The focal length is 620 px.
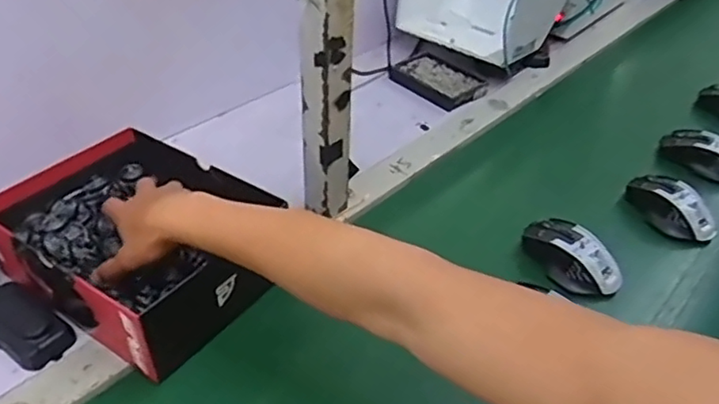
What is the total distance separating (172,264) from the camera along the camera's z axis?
0.644m

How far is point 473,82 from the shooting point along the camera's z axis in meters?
0.986

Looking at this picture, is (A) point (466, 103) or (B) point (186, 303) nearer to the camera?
(B) point (186, 303)

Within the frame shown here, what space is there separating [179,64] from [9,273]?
344 millimetres

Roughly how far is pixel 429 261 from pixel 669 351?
169 mm

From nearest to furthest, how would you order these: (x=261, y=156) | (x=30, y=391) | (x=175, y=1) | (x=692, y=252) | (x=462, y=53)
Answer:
(x=30, y=391), (x=692, y=252), (x=175, y=1), (x=261, y=156), (x=462, y=53)

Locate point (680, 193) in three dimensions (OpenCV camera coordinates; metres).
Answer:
(0.391, -0.010, 0.736)

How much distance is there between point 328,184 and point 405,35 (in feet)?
1.546

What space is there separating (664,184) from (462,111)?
12.12 inches

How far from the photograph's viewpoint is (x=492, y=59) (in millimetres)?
1014

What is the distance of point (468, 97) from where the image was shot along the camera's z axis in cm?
92.7

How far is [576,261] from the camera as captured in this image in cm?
64.8

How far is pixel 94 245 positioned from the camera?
65.2 centimetres

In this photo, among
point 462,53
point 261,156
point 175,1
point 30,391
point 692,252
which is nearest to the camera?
point 30,391

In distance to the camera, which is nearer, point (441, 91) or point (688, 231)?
point (688, 231)

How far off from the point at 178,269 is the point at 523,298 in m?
0.390

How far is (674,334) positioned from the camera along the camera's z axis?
307 millimetres

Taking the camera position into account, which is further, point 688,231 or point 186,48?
point 186,48

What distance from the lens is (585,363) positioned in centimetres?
32.5

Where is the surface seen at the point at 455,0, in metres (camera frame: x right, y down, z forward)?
(0.172, -0.360, 1.098)

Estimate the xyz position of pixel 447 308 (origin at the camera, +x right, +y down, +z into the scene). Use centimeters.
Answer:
(5.7, 6.9, 39.5)

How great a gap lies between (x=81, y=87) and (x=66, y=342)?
395mm

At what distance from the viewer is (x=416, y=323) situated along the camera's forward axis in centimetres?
41.1
